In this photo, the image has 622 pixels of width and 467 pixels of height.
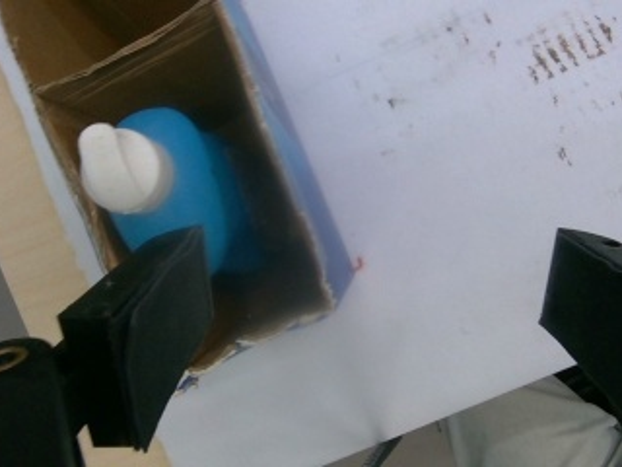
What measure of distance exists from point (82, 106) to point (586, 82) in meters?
0.359

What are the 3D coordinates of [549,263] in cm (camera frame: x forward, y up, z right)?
(33.1, -2.5, 19.4)

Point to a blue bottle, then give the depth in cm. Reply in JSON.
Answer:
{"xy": [187, 183], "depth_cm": 18.7}

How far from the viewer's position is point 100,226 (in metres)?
0.196

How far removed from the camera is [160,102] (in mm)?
253

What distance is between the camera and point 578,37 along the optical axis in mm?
326

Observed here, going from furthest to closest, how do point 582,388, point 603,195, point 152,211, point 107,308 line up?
point 582,388
point 603,195
point 152,211
point 107,308

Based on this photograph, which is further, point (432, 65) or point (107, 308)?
point (432, 65)

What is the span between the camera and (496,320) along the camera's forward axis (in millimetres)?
337

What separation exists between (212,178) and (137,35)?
209 mm

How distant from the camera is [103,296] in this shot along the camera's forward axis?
0.071 m

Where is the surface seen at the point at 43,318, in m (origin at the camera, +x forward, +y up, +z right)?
(0.405, -0.079, -0.247)

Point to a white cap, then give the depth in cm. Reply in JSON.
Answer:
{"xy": [123, 168], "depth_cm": 16.4}

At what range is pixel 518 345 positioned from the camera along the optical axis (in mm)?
335

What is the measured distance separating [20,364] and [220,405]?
0.333m

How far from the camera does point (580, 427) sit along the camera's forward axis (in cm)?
46.6

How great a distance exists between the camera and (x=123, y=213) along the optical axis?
0.580 feet

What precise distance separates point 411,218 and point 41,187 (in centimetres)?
33.4

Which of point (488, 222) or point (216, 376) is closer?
point (488, 222)
